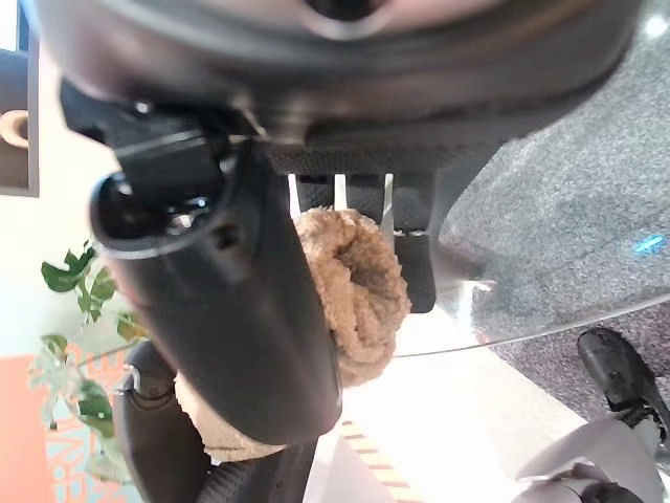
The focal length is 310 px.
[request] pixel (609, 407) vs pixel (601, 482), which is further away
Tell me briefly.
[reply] Of pixel (609, 407) and pixel (601, 482), the one with the larger depth is pixel (609, 407).
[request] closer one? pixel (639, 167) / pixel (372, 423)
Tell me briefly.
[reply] Weighing pixel (639, 167) against pixel (372, 423) for camera distance, the nearer is pixel (639, 167).
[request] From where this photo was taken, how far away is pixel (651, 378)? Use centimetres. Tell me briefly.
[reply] Measured from the camera, pixel (651, 378) is 48 cm away.
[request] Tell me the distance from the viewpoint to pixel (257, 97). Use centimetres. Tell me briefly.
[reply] Measured from the camera, pixel (257, 97) is 5 cm away.
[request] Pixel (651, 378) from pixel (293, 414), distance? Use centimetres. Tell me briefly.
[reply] The actual distance between pixel (651, 378) and pixel (293, 414) is close to 65 cm.
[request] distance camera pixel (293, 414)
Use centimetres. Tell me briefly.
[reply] From the lens, pixel (293, 414) is about 9 cm away.
